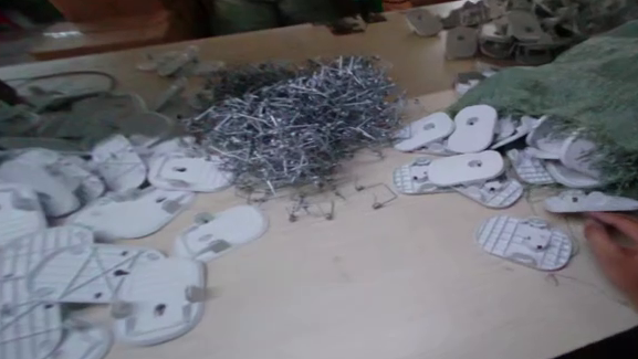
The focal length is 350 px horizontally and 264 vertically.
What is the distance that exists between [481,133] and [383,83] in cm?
19.6

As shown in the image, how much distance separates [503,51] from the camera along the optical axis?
0.74m

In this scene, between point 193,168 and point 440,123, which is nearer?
point 440,123

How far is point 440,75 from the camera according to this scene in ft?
2.51

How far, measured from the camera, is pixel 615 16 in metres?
0.66

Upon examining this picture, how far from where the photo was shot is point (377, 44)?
36.43 inches

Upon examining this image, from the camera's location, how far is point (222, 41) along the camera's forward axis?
1.08m

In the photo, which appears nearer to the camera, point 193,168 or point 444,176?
point 444,176

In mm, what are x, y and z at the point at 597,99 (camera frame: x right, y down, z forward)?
(388, -149, 406)

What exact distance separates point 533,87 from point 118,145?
0.70 metres

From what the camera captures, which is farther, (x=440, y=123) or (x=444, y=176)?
(x=440, y=123)

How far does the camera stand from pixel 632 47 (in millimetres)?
467

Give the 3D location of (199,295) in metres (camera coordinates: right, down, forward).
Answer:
(-0.134, 0.185, 0.486)

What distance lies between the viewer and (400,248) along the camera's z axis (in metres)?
0.46

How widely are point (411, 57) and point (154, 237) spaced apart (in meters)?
0.75

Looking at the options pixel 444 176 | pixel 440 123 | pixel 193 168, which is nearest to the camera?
pixel 444 176

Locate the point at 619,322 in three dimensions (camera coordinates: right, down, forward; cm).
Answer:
(33.0, 21.4, 33.1)

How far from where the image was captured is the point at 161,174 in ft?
2.12

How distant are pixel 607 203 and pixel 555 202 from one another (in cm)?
6.6

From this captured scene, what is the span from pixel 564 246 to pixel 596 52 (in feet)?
1.54

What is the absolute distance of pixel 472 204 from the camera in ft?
1.55

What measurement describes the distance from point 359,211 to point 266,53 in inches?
28.10

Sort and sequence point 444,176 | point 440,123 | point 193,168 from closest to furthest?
point 444,176 → point 440,123 → point 193,168
